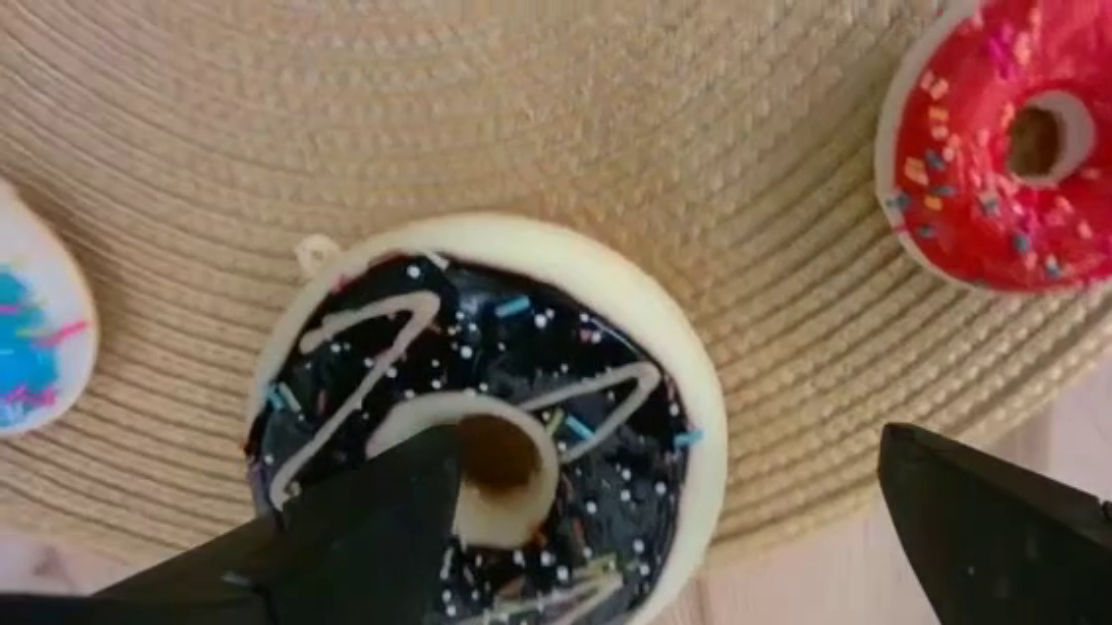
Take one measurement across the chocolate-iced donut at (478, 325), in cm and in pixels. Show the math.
Real span ~ 7.7 cm
Edge pixels: (327, 265), (667, 601)
Apparent span = sqrt((667 - 327)**2 + (601 - 265)**2) = 478 px
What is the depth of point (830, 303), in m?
0.121
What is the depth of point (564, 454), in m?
0.099
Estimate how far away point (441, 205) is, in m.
0.115
